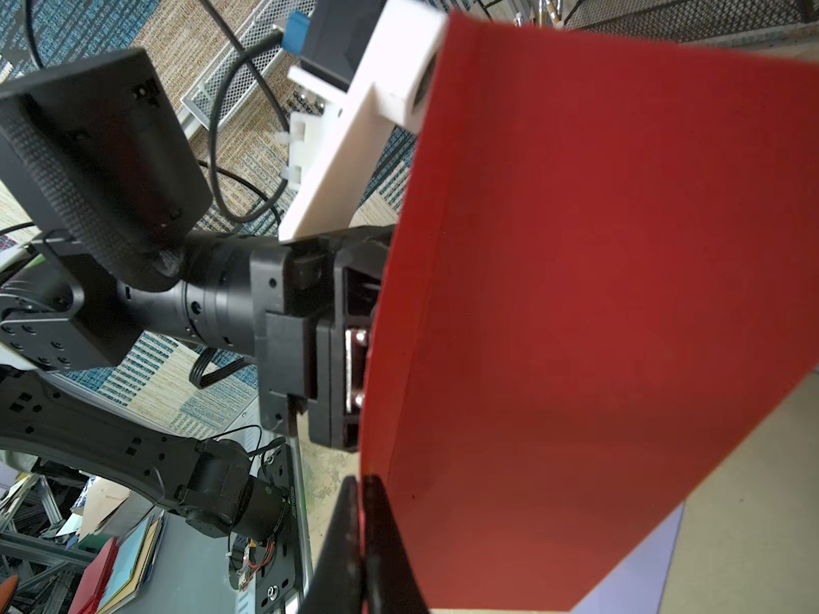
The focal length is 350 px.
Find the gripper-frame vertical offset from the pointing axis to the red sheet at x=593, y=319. 4.9 cm up
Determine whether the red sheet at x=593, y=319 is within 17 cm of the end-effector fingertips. yes
